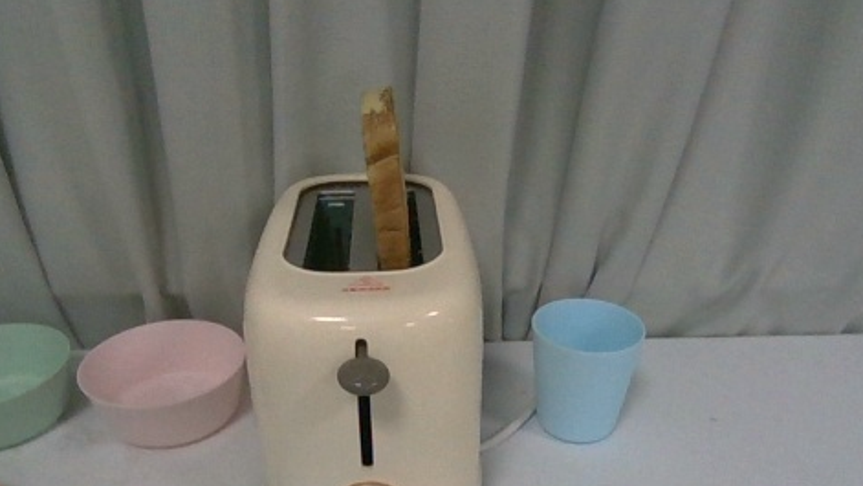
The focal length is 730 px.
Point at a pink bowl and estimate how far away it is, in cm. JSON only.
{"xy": [163, 382], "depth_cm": 58.2}
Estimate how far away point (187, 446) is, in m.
0.520
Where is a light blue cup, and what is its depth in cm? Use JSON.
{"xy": [583, 334], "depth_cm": 54.1}
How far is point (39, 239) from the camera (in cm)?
55.7
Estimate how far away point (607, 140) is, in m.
0.520
